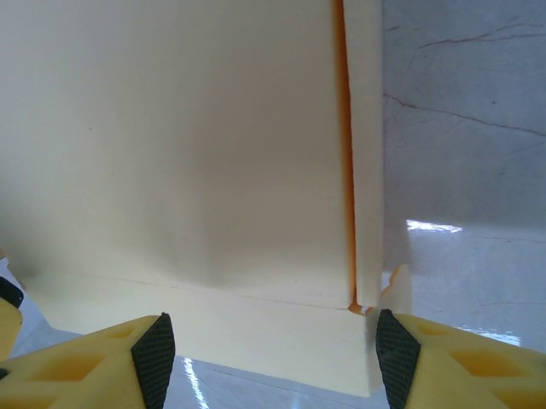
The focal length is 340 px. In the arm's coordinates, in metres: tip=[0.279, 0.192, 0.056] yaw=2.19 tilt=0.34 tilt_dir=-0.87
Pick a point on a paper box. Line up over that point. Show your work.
Paper box: pixel (188, 153)
Going straight down, the gripper lands at: (286, 304)
Offset right in the picture ≈ -0.030 m
Offset up in the picture ≈ 0.044 m
Picture right, in the arm's axes = (cos(yaw), sin(yaw)) = (cos(2.19), sin(2.19)) = (-0.580, 0.814)
Picture up, in the arm's axes = (-sin(yaw), cos(yaw)) = (-0.814, -0.580)
Move = offset right × picture right + offset up × picture up = -0.030 × (-0.580, 0.814) + 0.044 × (-0.814, -0.580) = (-0.018, -0.050) m
Goal = tip + move = (0.279, 0.192) + (-0.018, -0.050) = (0.261, 0.142) m
Distance to move = √((-0.018)² + (-0.050)²) = 0.053 m
Lined up already (within 0.02 m)? 0.053 ≥ 0.02, so no
